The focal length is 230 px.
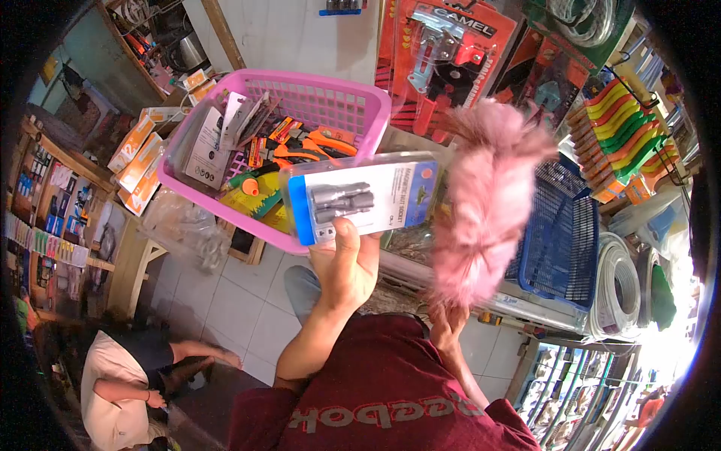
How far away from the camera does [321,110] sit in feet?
1.444

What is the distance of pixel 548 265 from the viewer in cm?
39.6

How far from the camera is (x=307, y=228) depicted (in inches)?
7.22

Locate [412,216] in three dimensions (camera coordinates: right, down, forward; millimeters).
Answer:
(51, -9, 214)

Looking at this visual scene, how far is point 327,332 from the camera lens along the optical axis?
25.5cm

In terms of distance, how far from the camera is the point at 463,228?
181 mm

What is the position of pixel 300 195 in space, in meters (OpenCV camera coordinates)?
(-0.043, -0.023, 0.166)

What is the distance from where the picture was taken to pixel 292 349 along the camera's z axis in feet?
0.952

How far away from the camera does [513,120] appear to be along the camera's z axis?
0.133 meters

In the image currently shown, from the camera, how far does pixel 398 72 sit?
236mm

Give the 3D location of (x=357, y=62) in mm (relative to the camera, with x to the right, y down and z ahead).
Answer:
(-1, -407, 469)

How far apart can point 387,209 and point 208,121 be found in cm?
39.8

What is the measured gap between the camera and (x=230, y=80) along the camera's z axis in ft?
1.253
